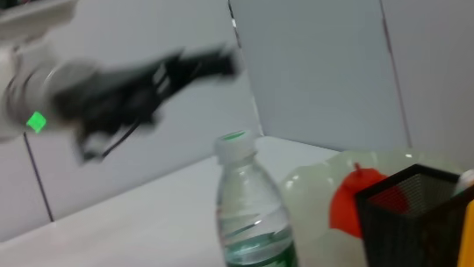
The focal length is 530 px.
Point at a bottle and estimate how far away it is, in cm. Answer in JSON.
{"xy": [252, 217], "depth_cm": 42.0}
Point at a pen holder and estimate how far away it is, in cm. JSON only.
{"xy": [416, 222], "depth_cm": 36.7}
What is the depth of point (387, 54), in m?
0.71
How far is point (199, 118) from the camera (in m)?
1.00
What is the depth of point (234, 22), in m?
1.03
